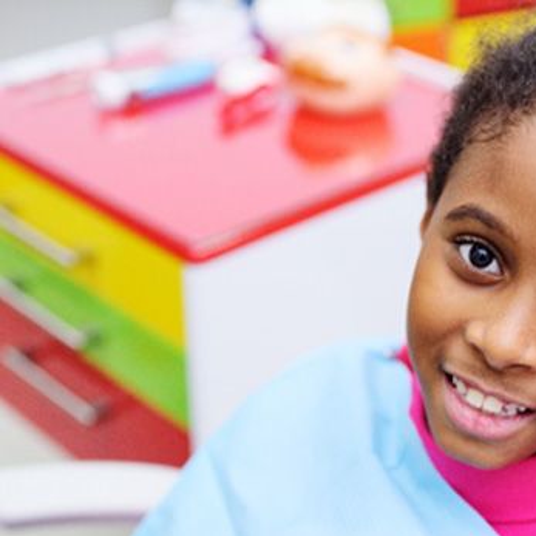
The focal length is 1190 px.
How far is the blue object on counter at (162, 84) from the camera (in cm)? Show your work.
Endpoints: (93, 92), (216, 74)
Real span ≈ 15.3 cm
Span in the image = √((216 − 93)² + (92 − 74)²) = 124 px
Depth = focal length × real span / span in the image = 1190 × 15.3 / 124 = 146.8 cm
